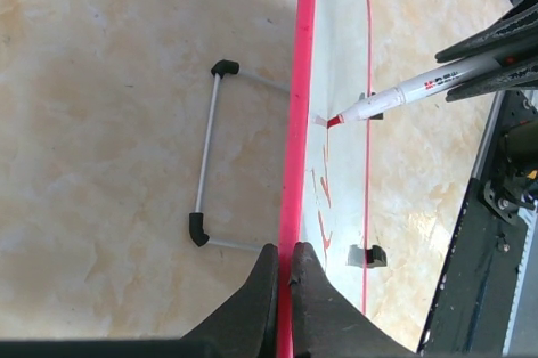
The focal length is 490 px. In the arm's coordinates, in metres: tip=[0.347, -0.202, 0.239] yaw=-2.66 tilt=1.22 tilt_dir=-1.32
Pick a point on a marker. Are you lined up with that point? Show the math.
Marker: at (466, 68)
Going straight down, the gripper lands at: (112, 297)
Gap right in the picture ≈ 0.082 m
Gap up in the picture ≈ 0.084 m
Picture right, in the arm's axes = (cos(yaw), sin(yaw)) = (cos(-2.66), sin(-2.66)) = (-0.886, -0.463)
Picture up, in the arm's axes = (-sin(yaw), cos(yaw)) = (0.463, -0.886)
Move = gap right × picture right + gap up × picture up = 0.082 × (-0.886, -0.463) + 0.084 × (0.463, -0.886) = (-0.034, -0.112) m
New position = tip + move = (0.347, -0.202) + (-0.034, -0.112) = (0.313, -0.314) m
Distance to move = √((-0.034)² + (-0.112)²) = 0.117 m
Lined up (within 0.02 m)? 0.117 ≥ 0.02, so no
